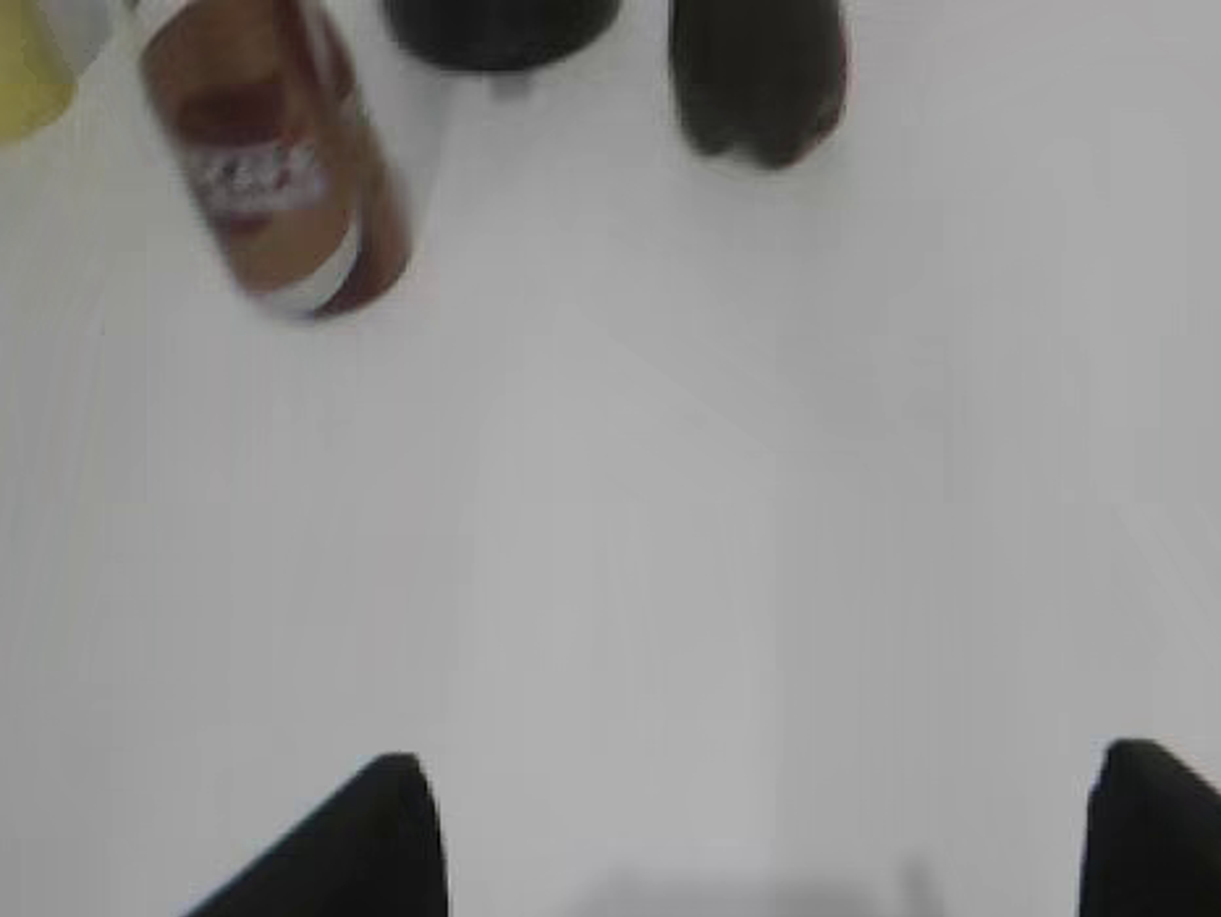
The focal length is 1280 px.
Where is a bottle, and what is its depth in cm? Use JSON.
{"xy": [255, 98], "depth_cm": 30.8}
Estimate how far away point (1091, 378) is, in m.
0.346
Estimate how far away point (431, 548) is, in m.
0.323
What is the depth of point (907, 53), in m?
0.427
